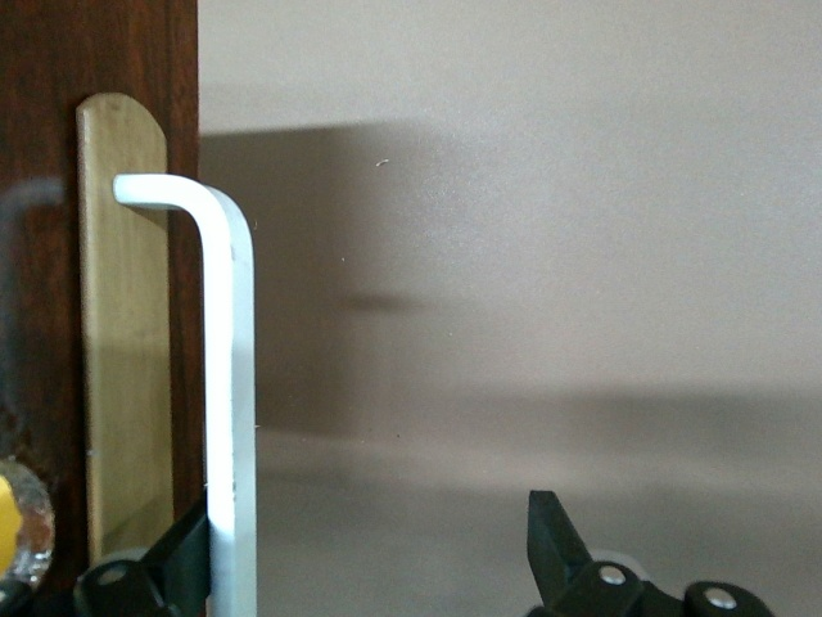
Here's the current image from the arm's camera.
(1) What's the horizontal offset of the white handle seen at [233, 387] from the tool tip in this view? A rough figure will do. Tell me briefly.
Solution: About 33 millimetres to the left.
(2) Do the fingers need to come up or go down in the wrist cam's view to aim at the white handle seen at [233, 387]? Answer in a sentence.
Solution: Nudge it up.
